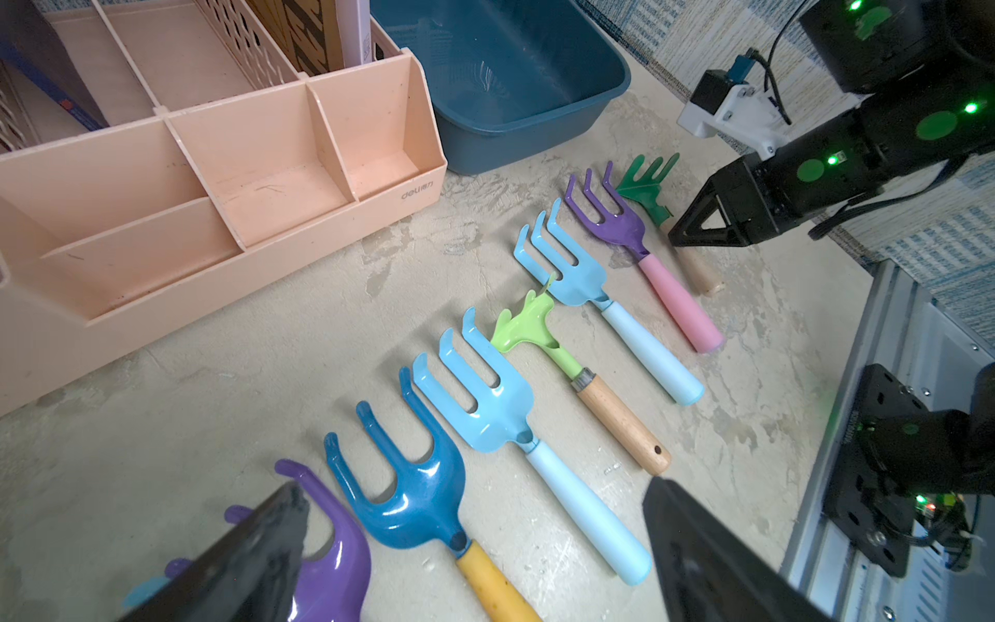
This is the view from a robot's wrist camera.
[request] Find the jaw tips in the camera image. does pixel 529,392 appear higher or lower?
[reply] Higher.
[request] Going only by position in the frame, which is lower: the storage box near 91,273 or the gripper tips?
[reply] The gripper tips.
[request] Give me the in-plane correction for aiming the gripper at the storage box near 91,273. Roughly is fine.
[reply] Left: 209 mm, then up: 17 mm.
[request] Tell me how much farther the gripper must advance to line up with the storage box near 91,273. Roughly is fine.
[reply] Around 110 mm.
